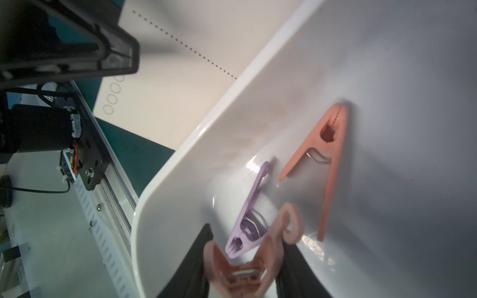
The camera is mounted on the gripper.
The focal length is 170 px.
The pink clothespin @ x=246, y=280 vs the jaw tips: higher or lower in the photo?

In the photo, the pink clothespin @ x=246, y=280 appears lower than the jaw tips.

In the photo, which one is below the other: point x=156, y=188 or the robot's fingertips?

In the photo, the robot's fingertips are below point x=156, y=188.

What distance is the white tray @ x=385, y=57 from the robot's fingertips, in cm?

The fingertips are 12.6 centimeters from the white tray @ x=385, y=57.

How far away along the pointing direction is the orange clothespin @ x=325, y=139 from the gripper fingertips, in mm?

About 31 millimeters along the axis.

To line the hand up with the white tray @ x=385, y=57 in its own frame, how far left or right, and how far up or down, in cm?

Aligning the claw with the white tray @ x=385, y=57 in the gripper's own frame takes 8.3 centimeters to the right and 8.4 centimeters up.

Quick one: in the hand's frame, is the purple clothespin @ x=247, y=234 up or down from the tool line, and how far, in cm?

The up/down offset of the purple clothespin @ x=247, y=234 from the tool axis, in the gripper's own frame, is 3.5 centimeters down.

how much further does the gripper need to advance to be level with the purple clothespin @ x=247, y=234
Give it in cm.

Looks like 2.5 centimeters.

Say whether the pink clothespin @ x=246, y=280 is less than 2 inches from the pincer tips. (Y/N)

Y

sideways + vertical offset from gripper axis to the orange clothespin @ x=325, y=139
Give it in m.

The sideways and vertical offset from the gripper's axis to the orange clothespin @ x=325, y=139 is 0.053 meters to the right and 0.042 meters up.

